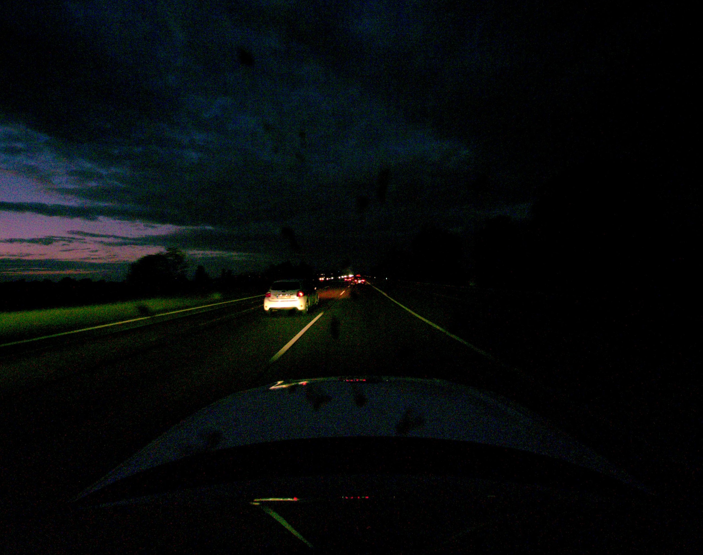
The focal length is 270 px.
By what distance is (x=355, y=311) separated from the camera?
11.6m

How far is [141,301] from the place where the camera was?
478 inches

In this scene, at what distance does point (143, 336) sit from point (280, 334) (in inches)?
115

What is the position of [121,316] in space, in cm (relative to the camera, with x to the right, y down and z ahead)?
(-926, 155, 1091)

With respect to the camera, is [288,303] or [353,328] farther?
[288,303]

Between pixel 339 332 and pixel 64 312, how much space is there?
30.3 ft

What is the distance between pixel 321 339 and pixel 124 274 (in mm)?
49983

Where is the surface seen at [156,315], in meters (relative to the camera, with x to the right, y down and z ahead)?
(-8.48, 1.62, 11.73)

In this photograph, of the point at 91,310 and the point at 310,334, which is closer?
the point at 310,334

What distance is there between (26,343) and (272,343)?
636 centimetres

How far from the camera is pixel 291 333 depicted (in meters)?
7.22

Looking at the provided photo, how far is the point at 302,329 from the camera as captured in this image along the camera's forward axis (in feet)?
25.5

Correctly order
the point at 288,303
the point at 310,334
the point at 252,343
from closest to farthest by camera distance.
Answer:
the point at 252,343 → the point at 310,334 → the point at 288,303

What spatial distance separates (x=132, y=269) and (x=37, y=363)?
48846 mm

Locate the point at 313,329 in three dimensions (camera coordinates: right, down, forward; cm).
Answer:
(-109, 148, 773)

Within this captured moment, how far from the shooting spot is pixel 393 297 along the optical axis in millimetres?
18619

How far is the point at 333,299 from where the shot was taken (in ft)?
58.2

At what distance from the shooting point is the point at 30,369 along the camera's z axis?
388 centimetres

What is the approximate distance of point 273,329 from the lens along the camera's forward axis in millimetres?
7996

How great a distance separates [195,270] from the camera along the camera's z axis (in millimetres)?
56096

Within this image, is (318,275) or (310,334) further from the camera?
(318,275)

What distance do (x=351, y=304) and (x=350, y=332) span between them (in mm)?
7704

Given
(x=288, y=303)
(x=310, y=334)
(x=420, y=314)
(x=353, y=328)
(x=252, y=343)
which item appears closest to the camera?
(x=252, y=343)
